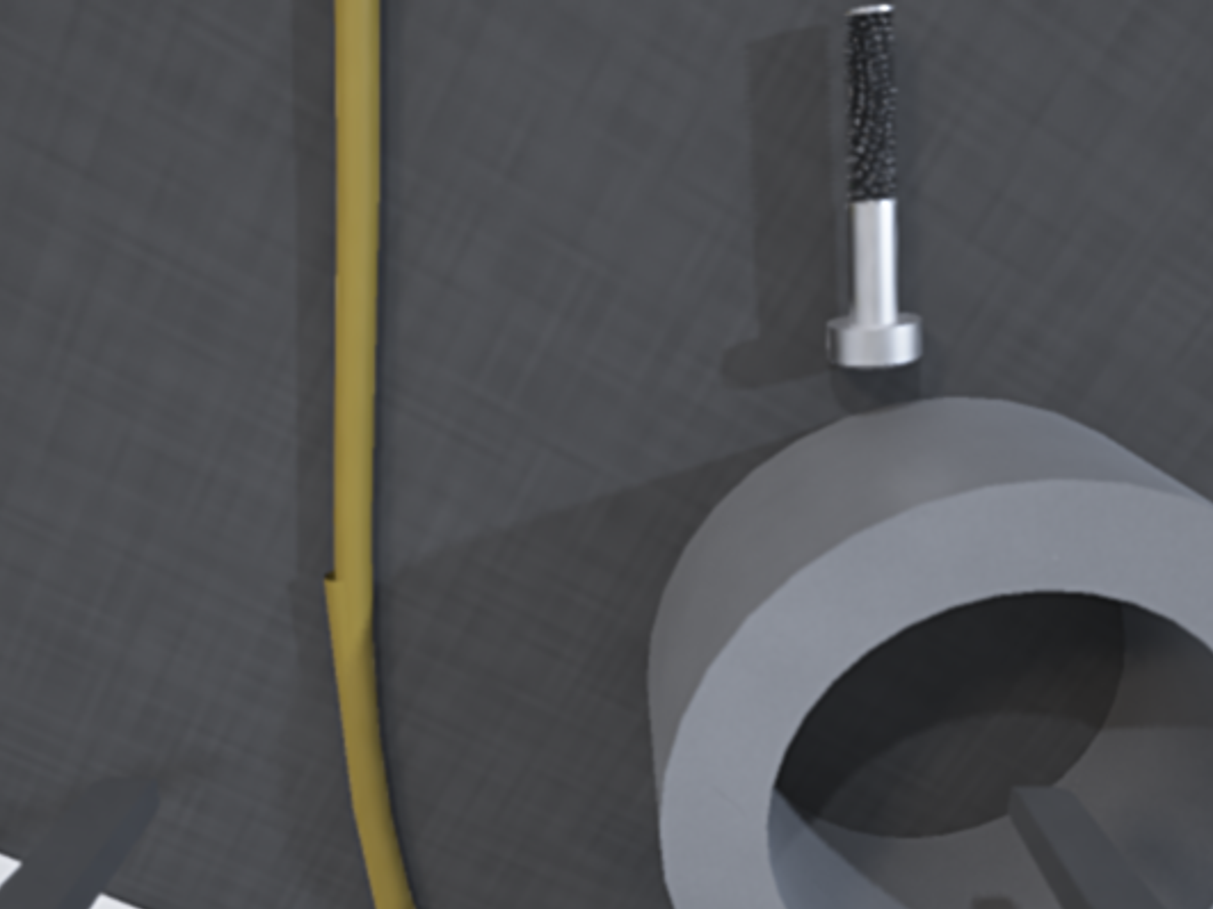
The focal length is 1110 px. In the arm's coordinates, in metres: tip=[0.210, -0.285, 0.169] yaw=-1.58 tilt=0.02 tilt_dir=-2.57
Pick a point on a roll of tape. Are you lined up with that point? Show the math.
Roll of tape: at (969, 907)
Spot straight below the gripper: (592, 541)
Offset right in the image ≈ 0.072 m
Offset up in the image ≈ -0.063 m
Image right, in the arm's axes = (cos(yaw), sin(yaw)) = (cos(-1.58), sin(-1.58)) = (-0.009, -1.000)
Image up, in the arm's axes = (-sin(yaw), cos(yaw)) = (1.000, -0.009)
Move = offset right × image right + offset up × image up = 0.072 × (-0.009, -1.000) + (-0.063) × (1.000, -0.009) = (-0.064, -0.071) m
Target = tip + move = (0.210, -0.285) + (-0.064, -0.071) = (0.146, -0.356) m
Distance to move = √((-0.064)² + (-0.071)²) = 0.096 m
Lined up (within 0.02 m)? 0.096 ≥ 0.02, so no
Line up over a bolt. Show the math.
Bolt: at (871, 208)
Spot straight below the gripper: (592, 541)
Offset right in the image ≈ 0.043 m
Offset up in the image ≈ 0.060 m
Image right, in the arm's axes = (cos(yaw), sin(yaw)) = (cos(-1.58), sin(-1.58)) = (-0.009, -1.000)
Image up, in the arm's axes = (-sin(yaw), cos(yaw)) = (1.000, -0.009)
Move = offset right × image right + offset up × image up = 0.043 × (-0.009, -1.000) + 0.060 × (1.000, -0.009) = (0.060, -0.044) m
Target = tip + move = (0.210, -0.285) + (0.060, -0.044) = (0.270, -0.329) m
Distance to move = √(0.060² + (-0.044)²) = 0.074 m
Lined up already (within 0.02 m)? 0.074 ≥ 0.02, so no
